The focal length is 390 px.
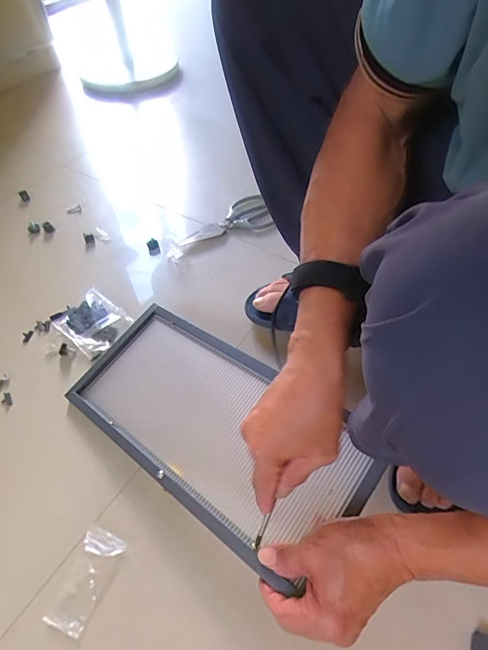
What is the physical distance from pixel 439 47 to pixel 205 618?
50.0 centimetres

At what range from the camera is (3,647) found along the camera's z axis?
0.361 metres

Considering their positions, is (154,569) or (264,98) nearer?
(154,569)

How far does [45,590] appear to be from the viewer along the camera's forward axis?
0.388m

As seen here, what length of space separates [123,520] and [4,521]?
13.2 cm

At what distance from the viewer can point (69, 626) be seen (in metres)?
0.369

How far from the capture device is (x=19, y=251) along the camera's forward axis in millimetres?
870

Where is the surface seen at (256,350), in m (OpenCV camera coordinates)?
(0.018, 0.037, 0.557)

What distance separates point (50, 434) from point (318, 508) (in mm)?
336

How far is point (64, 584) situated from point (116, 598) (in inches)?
2.20

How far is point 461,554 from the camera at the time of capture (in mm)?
282

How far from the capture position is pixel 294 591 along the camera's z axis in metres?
0.326

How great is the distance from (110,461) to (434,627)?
1.203ft

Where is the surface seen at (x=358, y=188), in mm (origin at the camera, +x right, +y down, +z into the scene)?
(93, -111, 320)

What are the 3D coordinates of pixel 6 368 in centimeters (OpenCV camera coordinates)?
(-33.1, 6.1, 55.0)

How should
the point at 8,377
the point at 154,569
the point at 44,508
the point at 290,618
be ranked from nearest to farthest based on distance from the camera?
1. the point at 290,618
2. the point at 154,569
3. the point at 44,508
4. the point at 8,377

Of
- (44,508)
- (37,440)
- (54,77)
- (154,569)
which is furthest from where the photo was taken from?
(54,77)

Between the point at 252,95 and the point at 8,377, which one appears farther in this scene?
the point at 8,377

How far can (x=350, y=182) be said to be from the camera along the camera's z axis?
320 mm

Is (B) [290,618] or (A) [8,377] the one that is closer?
(B) [290,618]

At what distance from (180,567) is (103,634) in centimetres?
8.5

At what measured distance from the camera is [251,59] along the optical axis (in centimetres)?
43.1

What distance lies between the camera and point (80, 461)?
0.468 m
